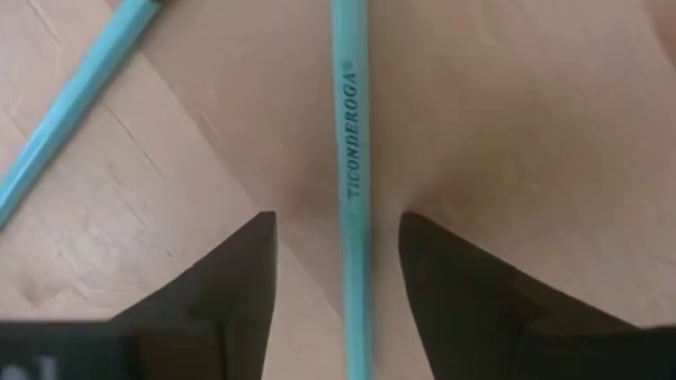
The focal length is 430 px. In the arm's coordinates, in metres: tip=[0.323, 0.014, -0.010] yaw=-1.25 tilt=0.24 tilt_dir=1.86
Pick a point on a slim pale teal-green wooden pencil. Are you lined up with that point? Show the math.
Slim pale teal-green wooden pencil: at (347, 155)
Going straight down, the gripper lands at: (343, 238)
Offset right in the picture ≈ 0.000 m
Offset up in the picture ≈ 0.023 m
Picture right, in the arm's axes = (cos(yaw), sin(yaw)) = (cos(-1.25), sin(-1.25)) = (0.315, -0.949)
Picture up, in the arm's axes = (-sin(yaw), cos(yaw)) = (0.949, 0.315)
Move = offset right × picture right + offset up × picture up = 0.000 × (0.315, -0.949) + 0.023 × (0.949, 0.315) = (0.022, 0.007) m
Goal = tip + move = (0.323, 0.014) + (0.022, 0.007) = (0.345, 0.021) m
Length of the move = √(0.022² + 0.007²) = 0.023 m
Lined up (within 0.02 m)? 0.023 ≥ 0.02, so no
